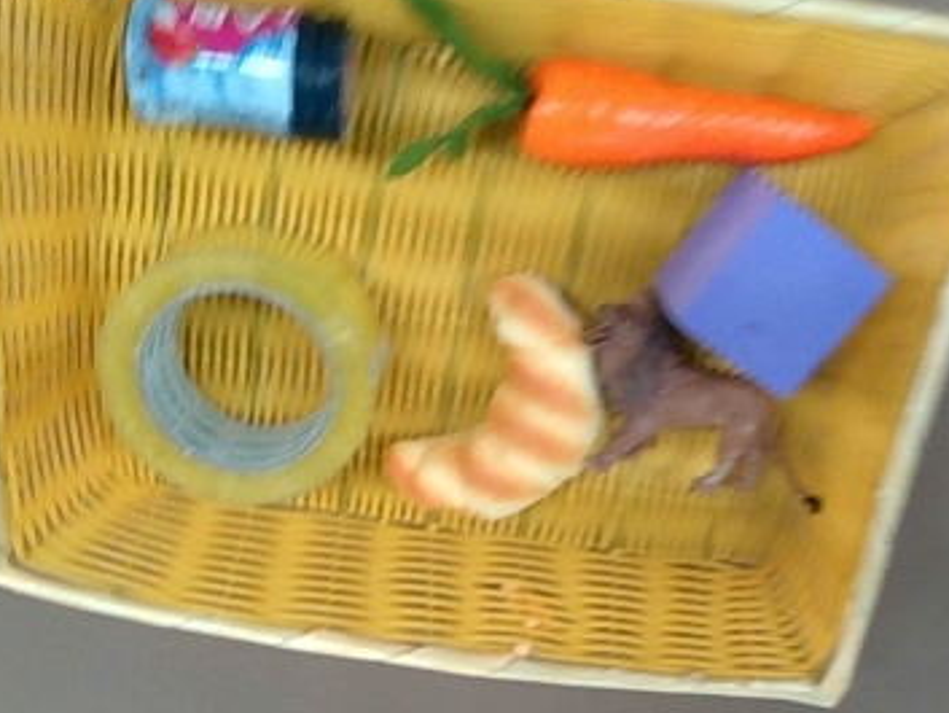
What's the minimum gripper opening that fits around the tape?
approximately 11.0 cm

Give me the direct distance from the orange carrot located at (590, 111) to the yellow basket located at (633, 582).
approximately 21.9 cm

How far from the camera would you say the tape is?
approximately 44.5 cm

